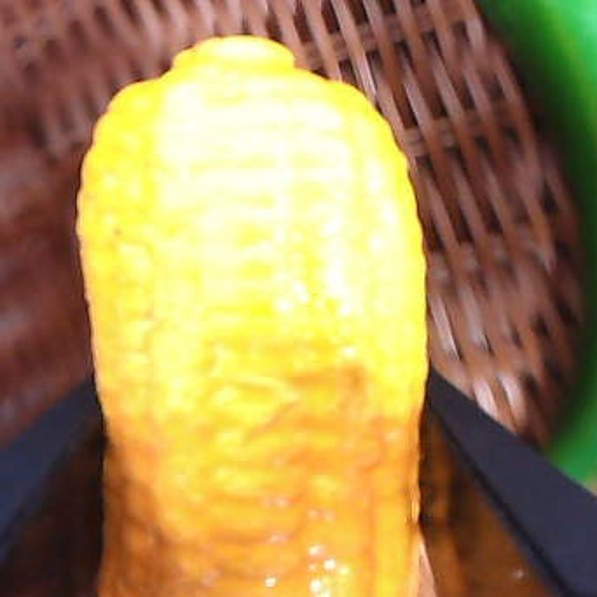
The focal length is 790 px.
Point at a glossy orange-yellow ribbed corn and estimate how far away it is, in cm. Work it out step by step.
Location: (252, 355)
Edge pixels: (91, 325), (425, 325)
Span in pixels = 425 - 91 = 334 px
Actual span: about 4.0 cm
Depth = focal length * actual span / span in pixels = 790 * 4.0 / 334 = 9.5 cm
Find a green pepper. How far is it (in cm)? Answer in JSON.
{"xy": [566, 74], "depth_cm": 12.6}
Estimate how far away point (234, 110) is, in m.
0.092
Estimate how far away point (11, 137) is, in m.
0.145
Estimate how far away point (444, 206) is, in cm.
15.1
